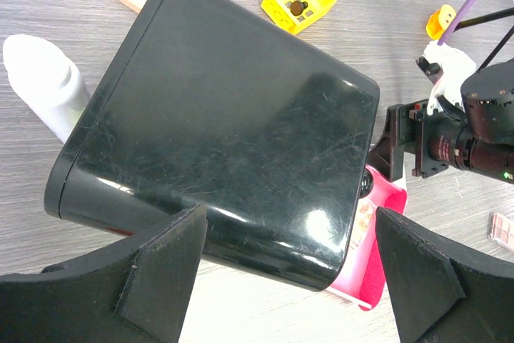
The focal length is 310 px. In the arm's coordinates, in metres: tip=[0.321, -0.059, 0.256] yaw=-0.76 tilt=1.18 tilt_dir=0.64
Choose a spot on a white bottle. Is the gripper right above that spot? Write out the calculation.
White bottle: pixel (42, 78)
Where the gripper would land: (257, 222)
Error right in the picture ≈ -0.145 m
Error up in the picture ≈ 0.098 m
Picture right, in the arm's axes = (cos(yaw), sin(yaw)) = (cos(-0.76), sin(-0.76)) = (0.725, -0.689)
Picture up, in the arm's axes = (-sin(yaw), cos(yaw)) = (0.689, 0.725)
Move = error right * picture right + error up * picture up = -0.145 * (0.725, -0.689) + 0.098 * (0.689, 0.725) = (-0.038, 0.171) m
Goal = tip + move = (0.321, -0.059) + (-0.038, 0.171) = (0.283, 0.112) m
Length of the move = sqrt((-0.038)^2 + 0.171^2) = 0.175 m
Lined up (within 0.02 m)? 0.175 >= 0.02, so no
